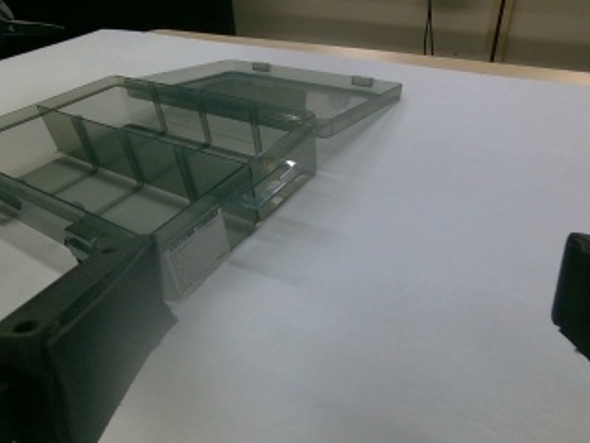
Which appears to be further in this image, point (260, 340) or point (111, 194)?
point (111, 194)

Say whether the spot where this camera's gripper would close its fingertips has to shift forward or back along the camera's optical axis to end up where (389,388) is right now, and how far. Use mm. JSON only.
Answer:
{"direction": "forward", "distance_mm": 32}

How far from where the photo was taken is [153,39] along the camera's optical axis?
57.8 cm

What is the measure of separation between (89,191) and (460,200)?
23.3 cm

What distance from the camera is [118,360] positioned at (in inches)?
2.84

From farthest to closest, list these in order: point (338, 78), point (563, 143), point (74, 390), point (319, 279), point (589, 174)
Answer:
point (338, 78) > point (563, 143) > point (589, 174) > point (319, 279) > point (74, 390)

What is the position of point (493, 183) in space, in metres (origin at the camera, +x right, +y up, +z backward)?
(0.119, 0.023, -0.233)

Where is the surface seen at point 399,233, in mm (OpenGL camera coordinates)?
(55, -6, -208)

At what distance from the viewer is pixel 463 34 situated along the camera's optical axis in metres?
1.352

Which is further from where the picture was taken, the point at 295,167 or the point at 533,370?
the point at 295,167

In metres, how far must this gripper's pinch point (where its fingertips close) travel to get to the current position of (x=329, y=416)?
0.067

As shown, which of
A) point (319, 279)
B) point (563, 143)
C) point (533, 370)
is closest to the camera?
point (533, 370)

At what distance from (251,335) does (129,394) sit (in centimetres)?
5.0

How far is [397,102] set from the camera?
33.9cm

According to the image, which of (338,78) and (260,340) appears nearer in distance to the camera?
(260,340)

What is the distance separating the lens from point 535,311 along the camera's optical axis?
0.528ft

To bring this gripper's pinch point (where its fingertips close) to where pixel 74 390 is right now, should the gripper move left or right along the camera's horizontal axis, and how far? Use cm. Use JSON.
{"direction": "left", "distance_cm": 4.9}

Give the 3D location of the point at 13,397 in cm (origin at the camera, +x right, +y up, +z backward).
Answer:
(-3.8, -2.4, -5.7)

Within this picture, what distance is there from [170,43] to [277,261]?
47.1 cm

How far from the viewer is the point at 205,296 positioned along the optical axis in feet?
0.622

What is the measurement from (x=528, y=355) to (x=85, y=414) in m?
0.148

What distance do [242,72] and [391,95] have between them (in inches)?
6.95

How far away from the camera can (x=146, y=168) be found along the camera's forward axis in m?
0.256

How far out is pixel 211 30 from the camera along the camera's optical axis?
135.0 centimetres

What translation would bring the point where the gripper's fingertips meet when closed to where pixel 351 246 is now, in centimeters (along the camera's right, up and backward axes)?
(1.3, -0.6, -9.3)

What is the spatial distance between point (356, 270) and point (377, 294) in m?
0.017

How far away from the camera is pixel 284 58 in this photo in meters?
0.465
